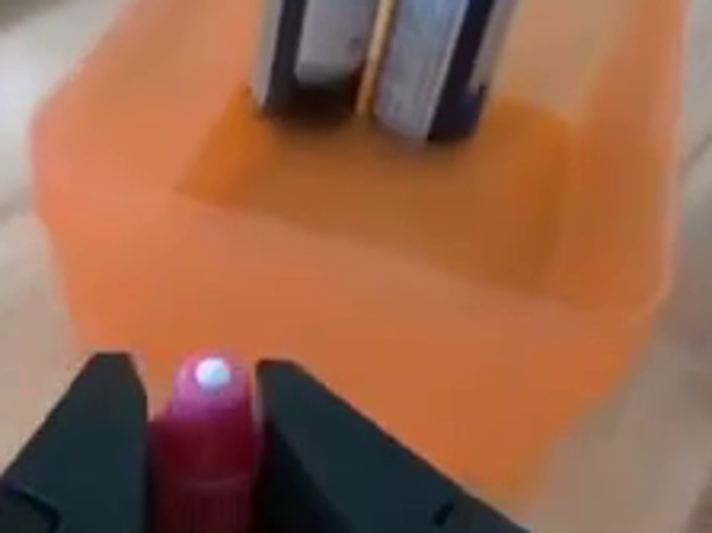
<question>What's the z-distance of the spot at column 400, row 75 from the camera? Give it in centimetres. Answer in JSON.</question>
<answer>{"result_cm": 33.6}</answer>
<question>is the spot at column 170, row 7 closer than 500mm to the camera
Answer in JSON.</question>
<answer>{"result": true}</answer>
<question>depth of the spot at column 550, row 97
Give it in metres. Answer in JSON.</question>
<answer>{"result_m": 0.363}</answer>
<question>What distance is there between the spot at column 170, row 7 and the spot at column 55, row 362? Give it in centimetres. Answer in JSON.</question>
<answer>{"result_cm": 10.7}</answer>
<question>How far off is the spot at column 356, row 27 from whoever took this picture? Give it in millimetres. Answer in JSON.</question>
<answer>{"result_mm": 324}</answer>
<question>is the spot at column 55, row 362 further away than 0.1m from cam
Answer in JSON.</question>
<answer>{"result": true}</answer>
